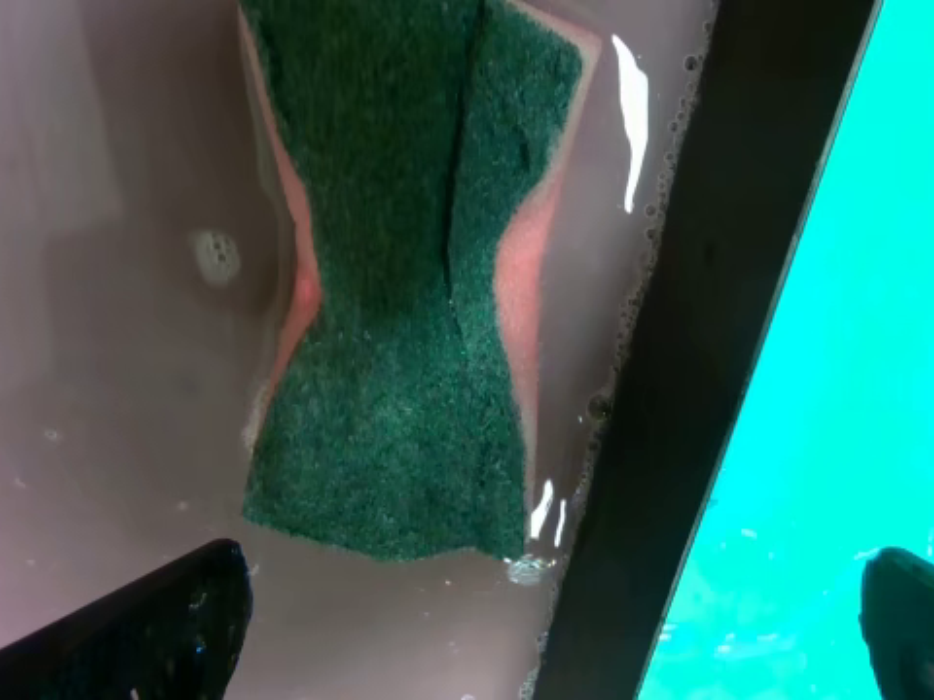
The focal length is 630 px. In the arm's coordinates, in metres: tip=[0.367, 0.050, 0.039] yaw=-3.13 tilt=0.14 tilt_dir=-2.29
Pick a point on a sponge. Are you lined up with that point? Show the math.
Sponge: at (390, 370)
Where the gripper would land: (542, 511)
Error right in the image ≈ -0.025 m
Error up in the image ≈ 0.028 m
Image right, in the arm's axes = (cos(yaw), sin(yaw)) = (cos(-3.13), sin(-3.13)) = (-1.000, -0.012)
Image up, in the arm's axes = (-sin(yaw), cos(yaw)) = (0.012, -1.000)
Move = error right * image right + error up * image up = -0.025 * (-1.000, -0.012) + 0.028 * (0.012, -1.000) = (0.025, -0.028) m
New position = tip + move = (0.367, 0.050) + (0.025, -0.028) = (0.392, 0.022) m
Length of the move = sqrt(0.025^2 + (-0.028)^2) = 0.038 m
Lined up (within 0.02 m)? 0.038 >= 0.02, so no
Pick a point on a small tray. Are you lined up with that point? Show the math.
Small tray: at (67, 292)
Where the gripper would land: (542, 511)
Error right in the image ≈ -0.087 m
Error up in the image ≈ 0.034 m
Image right, in the arm's axes = (cos(yaw), sin(yaw)) = (cos(-3.13), sin(-3.13)) = (-1.000, -0.012)
Image up, in the arm's axes = (-sin(yaw), cos(yaw)) = (0.012, -1.000)
Move = error right * image right + error up * image up = -0.087 * (-1.000, -0.012) + 0.034 * (0.012, -1.000) = (0.087, -0.033) m
New position = tip + move = (0.367, 0.050) + (0.087, -0.033) = (0.454, 0.017) m
Length of the move = sqrt(0.087^2 + (-0.033)^2) = 0.093 m
Lined up (within 0.02 m)? 0.093 >= 0.02, so no
